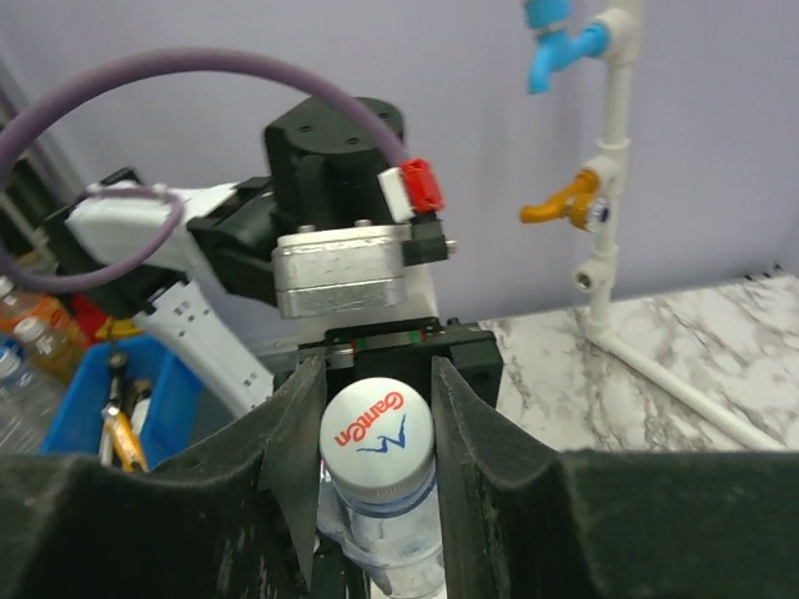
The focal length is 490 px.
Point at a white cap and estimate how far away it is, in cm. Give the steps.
Location: (376, 431)
Edge pixels: (377, 378), (377, 503)
Span in the image = 503 - 378 = 125 px
True span ~ 3.2 cm
Depth = focal length * true span / span in the image = 490 * 3.2 / 125 = 12.5 cm
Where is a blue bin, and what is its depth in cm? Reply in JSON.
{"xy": [76, 429], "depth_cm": 68.6}
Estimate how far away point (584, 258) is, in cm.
79.9
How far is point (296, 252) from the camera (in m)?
0.15
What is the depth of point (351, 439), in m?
0.13
